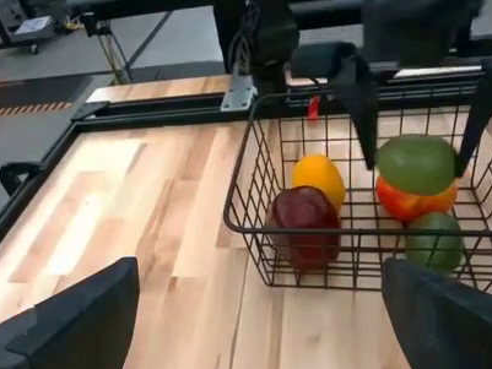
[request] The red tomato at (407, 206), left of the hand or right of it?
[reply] right
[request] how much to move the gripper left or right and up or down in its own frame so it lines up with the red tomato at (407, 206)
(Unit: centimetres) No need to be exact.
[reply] right by 18, down by 9
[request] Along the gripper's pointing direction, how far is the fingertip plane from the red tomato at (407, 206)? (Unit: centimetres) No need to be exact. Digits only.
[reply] 30
